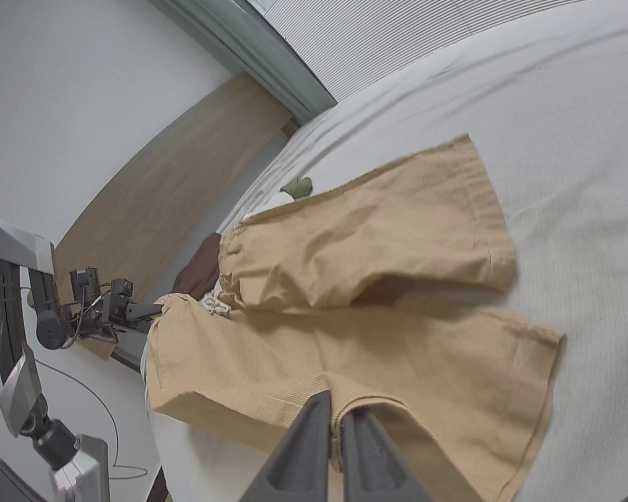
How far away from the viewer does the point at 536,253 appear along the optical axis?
0.137 m

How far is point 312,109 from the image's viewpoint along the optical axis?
1294 millimetres

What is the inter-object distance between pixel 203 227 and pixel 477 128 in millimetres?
1048

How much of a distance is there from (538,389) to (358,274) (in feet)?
0.442

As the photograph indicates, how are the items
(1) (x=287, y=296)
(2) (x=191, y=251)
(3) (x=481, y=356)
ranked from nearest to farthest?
(3) (x=481, y=356), (1) (x=287, y=296), (2) (x=191, y=251)

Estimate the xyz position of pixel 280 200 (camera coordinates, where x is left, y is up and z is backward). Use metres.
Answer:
(0.072, 0.108, -0.527)

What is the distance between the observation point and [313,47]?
108.3 cm

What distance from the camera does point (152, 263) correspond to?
888 millimetres

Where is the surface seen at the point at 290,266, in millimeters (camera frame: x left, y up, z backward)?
(25, -16, -267)

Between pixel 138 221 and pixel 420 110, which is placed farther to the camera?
pixel 138 221

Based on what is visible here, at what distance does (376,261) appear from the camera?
17.3cm

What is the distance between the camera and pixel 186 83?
3.581 feet

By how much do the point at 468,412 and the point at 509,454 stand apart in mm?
35

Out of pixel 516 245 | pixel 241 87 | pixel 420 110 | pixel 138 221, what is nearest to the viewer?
pixel 516 245

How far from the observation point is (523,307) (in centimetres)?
12.6

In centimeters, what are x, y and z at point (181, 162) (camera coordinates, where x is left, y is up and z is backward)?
(58.1, 39.0, -99.9)

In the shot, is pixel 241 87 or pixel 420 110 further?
pixel 241 87

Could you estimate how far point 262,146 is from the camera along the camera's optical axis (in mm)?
1244

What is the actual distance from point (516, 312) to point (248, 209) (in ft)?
2.812

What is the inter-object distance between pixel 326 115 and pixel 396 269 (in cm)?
117.0

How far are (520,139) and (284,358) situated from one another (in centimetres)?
34.4

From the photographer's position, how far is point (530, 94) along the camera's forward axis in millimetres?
232

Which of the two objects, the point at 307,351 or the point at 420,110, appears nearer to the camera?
the point at 307,351
